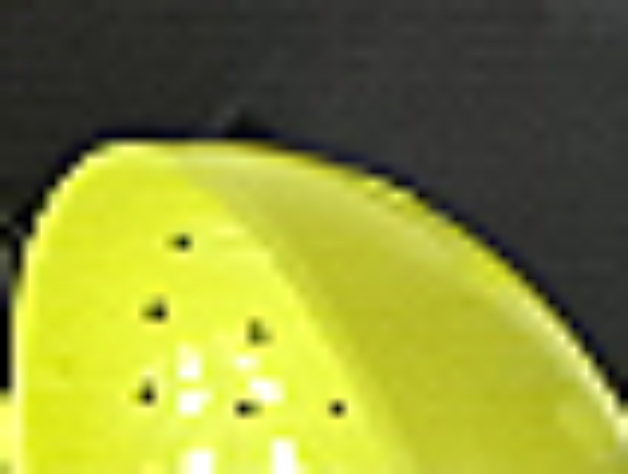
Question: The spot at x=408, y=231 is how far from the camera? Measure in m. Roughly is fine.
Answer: 0.16 meters.

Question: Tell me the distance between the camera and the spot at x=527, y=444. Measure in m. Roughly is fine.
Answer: 0.13 meters.

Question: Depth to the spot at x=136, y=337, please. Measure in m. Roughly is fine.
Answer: 0.21 meters.

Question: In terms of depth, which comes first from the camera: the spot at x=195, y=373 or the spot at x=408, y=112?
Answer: The spot at x=195, y=373.

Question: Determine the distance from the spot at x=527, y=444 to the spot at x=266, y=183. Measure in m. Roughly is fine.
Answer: 0.05 meters.

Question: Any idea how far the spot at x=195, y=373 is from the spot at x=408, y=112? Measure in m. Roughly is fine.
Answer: 0.24 meters.

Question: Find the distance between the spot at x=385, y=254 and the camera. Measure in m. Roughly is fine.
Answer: 0.15 meters.

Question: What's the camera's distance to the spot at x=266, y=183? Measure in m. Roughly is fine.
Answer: 0.16 meters.

